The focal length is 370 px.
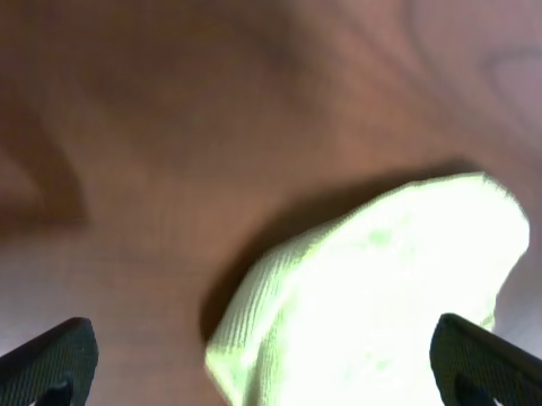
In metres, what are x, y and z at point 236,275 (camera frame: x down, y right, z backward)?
(0.032, -0.016, -0.163)

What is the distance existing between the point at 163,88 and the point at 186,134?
1.8 cm

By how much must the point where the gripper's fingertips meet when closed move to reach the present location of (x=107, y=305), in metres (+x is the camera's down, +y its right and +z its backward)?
(0.003, -0.054, -0.035)

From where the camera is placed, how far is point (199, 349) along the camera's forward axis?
159 millimetres

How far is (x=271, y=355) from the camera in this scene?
0.174 metres

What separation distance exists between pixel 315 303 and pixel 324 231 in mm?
38

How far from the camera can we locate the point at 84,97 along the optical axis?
112 mm

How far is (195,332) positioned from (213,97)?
0.098 meters

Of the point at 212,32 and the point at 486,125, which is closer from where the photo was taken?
the point at 212,32

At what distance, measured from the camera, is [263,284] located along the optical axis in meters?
0.161

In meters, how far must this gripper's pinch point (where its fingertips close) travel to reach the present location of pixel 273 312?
0.072

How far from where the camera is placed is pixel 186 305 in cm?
15.0

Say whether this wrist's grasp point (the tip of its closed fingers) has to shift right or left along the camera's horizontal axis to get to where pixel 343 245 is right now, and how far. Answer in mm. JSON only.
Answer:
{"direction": "right", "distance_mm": 42}

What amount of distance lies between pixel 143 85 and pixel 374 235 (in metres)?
0.144

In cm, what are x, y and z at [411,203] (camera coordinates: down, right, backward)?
(0.0, 8.4, -22.2)

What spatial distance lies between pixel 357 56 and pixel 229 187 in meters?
0.094

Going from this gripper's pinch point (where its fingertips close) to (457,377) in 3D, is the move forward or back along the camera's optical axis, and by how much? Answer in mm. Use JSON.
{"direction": "back", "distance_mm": 18}

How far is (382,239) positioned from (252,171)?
0.320 ft

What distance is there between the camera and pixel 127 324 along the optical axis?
0.136 metres

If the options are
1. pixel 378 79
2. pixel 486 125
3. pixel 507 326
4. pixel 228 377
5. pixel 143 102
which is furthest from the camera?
pixel 507 326

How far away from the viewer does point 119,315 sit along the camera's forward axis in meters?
0.133

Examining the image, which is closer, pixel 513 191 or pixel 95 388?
pixel 95 388

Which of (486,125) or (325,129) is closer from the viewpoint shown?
(325,129)

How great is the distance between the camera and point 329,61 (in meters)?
0.172

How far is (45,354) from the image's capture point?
75 mm

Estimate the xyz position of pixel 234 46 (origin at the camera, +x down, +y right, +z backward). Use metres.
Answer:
(-0.060, -0.014, -0.141)

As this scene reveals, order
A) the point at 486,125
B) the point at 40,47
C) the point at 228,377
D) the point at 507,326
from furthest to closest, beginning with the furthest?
1. the point at 507,326
2. the point at 486,125
3. the point at 228,377
4. the point at 40,47
